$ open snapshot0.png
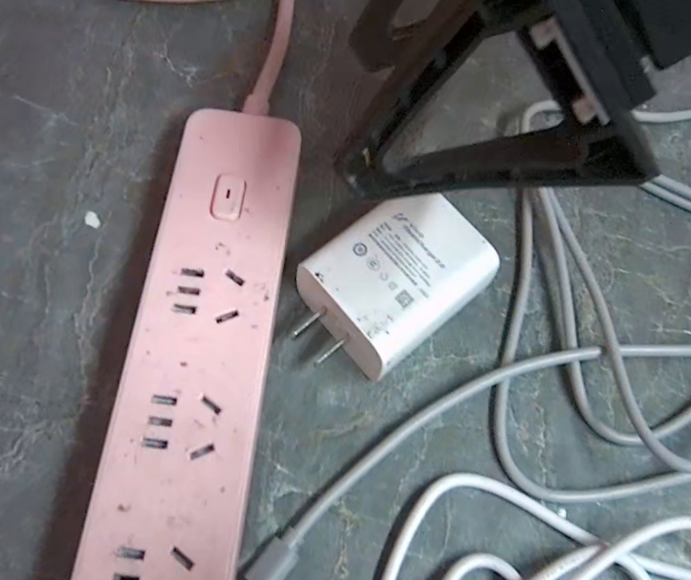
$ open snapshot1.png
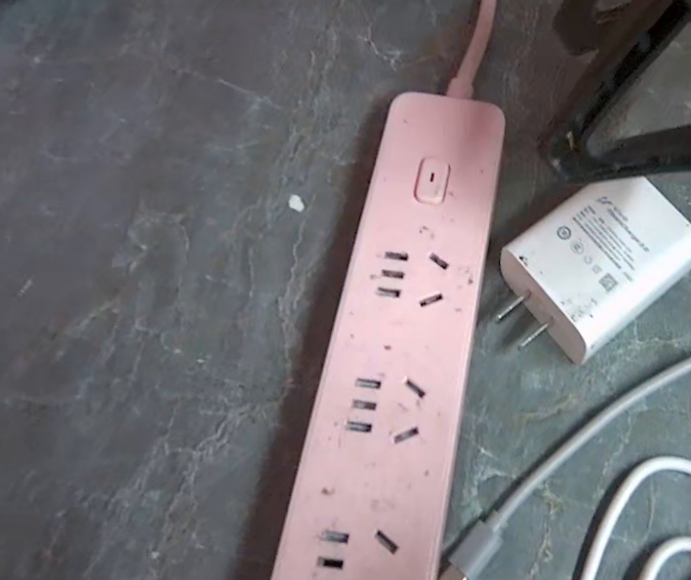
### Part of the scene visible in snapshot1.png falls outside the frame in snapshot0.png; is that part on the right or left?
left

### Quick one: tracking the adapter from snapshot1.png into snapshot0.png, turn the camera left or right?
left

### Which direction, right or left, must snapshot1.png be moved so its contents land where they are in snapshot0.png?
left

